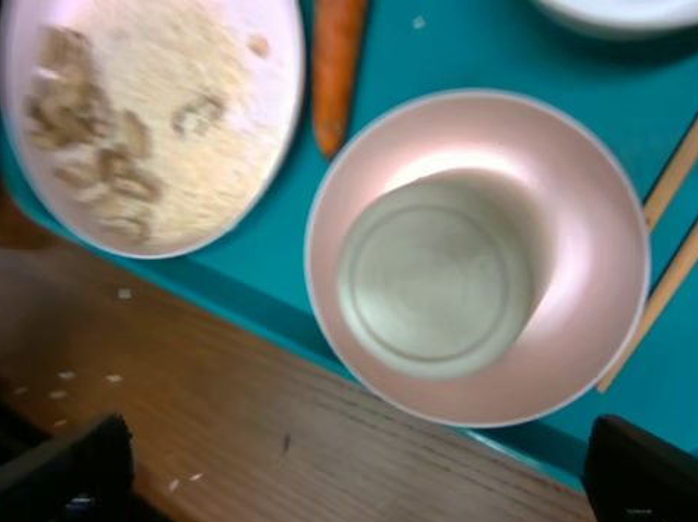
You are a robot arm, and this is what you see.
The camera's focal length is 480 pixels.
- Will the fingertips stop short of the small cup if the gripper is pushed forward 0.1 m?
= no
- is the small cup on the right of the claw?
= yes
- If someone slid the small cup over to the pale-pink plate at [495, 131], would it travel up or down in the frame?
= up
